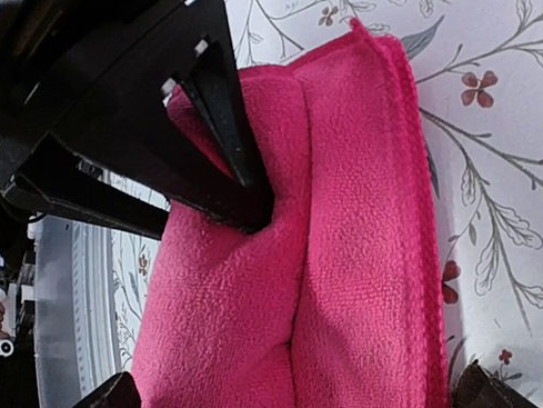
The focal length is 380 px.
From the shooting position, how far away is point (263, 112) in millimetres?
132

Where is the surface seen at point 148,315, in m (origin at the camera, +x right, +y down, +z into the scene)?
(-0.041, 0.037, 0.118)

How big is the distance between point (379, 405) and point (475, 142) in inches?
3.32

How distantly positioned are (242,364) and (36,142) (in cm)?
8.5

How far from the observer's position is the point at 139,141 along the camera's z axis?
80mm

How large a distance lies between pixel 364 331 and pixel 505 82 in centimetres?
8.8

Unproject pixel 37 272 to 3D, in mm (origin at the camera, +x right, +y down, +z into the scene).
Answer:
(-489, 143, 678)

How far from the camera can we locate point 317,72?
142 millimetres

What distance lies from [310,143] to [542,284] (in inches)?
3.57

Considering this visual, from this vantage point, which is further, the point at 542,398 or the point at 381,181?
the point at 381,181

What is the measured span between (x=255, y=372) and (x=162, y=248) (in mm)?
52

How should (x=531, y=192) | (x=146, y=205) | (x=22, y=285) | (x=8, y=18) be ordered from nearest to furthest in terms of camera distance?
(x=8, y=18)
(x=531, y=192)
(x=146, y=205)
(x=22, y=285)

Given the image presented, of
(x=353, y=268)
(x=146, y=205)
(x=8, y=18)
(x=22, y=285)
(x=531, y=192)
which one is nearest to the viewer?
(x=8, y=18)

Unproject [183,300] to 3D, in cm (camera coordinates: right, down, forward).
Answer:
(-2.7, 2.9, 11.1)

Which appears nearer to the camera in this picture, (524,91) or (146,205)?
(524,91)

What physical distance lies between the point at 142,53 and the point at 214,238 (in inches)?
2.45

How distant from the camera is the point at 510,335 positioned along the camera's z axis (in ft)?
0.28

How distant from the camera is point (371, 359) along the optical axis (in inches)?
4.04

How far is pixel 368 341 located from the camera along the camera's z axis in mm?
105

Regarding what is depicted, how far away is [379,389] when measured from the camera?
0.10 metres

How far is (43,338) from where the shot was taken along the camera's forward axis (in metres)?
0.57

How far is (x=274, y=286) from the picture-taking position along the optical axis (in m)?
0.12

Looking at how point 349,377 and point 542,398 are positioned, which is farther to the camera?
point 349,377
